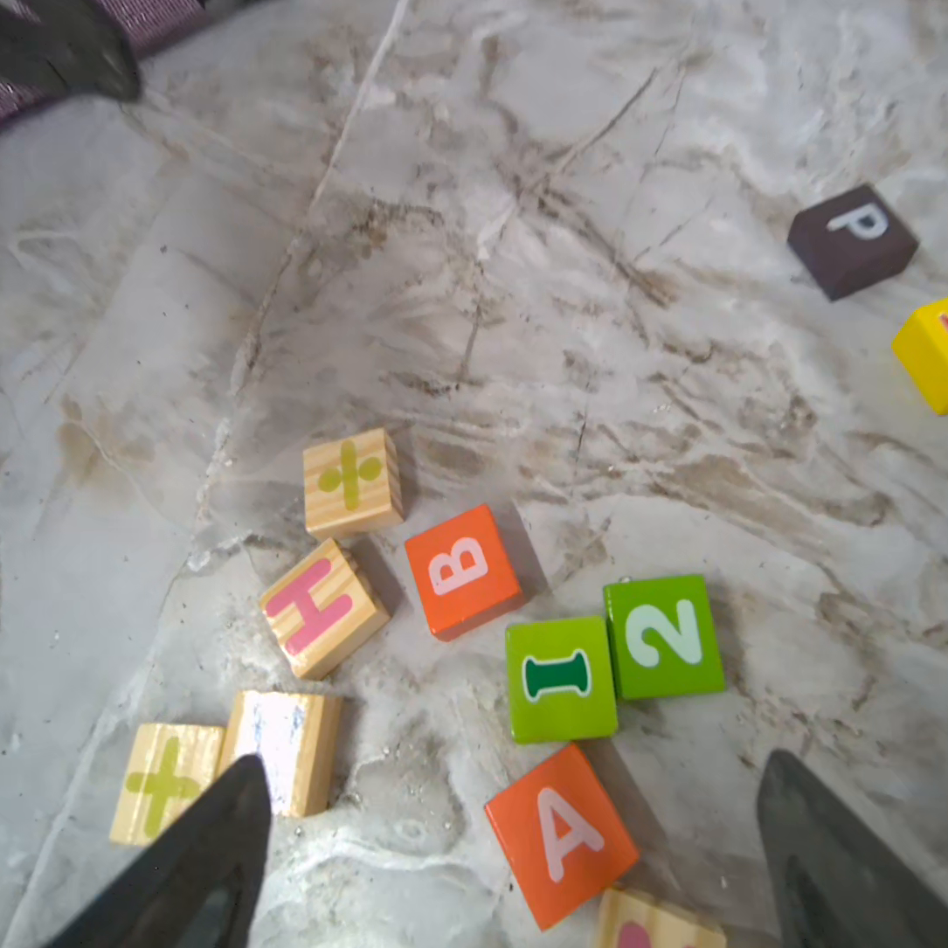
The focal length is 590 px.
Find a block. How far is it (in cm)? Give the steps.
Pixel: (559, 830)
Edge pixels: (510, 864), (613, 805)
Size in the image = √((613 - 510)² + (864 - 805)²) = 119 px
Actual size ≈ 2.9 cm
Depth = focal length · actual size / size in the image = 590 · 2.9 / 119 = 14.4 cm
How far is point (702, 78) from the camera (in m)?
0.267
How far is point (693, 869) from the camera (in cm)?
15.5
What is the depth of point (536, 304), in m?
0.233
